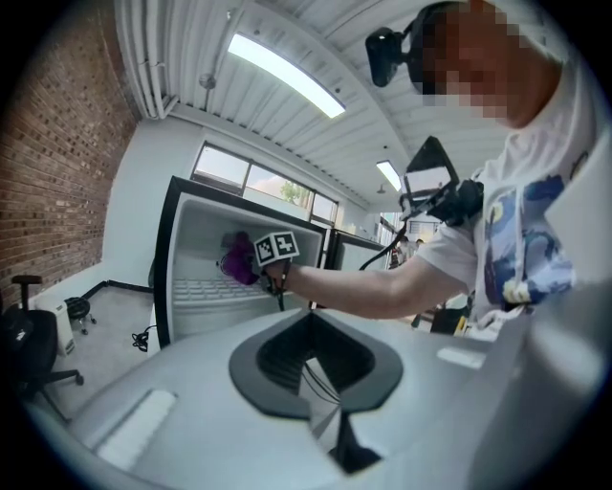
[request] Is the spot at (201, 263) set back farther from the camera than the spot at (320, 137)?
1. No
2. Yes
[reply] 1
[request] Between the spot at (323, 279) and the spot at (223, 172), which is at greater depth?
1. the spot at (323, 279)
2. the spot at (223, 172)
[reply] 2
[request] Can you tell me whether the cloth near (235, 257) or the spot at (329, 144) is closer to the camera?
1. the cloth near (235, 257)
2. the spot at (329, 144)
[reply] 1
